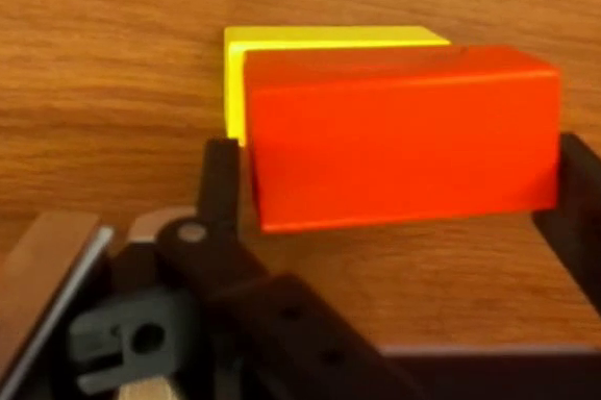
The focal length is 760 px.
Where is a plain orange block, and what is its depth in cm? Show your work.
Pixel: (400, 132)
Endpoints: (249, 142), (558, 132)
Apparent span = √((558 − 249)² + (142 − 132)²) = 309 px
Physical span ≈ 6.1 cm
Distance = focal length × physical span ÷ apparent span = 760 × 6.1 ÷ 309 = 15.0 cm
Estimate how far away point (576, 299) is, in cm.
27.1
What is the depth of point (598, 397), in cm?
8.9
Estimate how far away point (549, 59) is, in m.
0.250
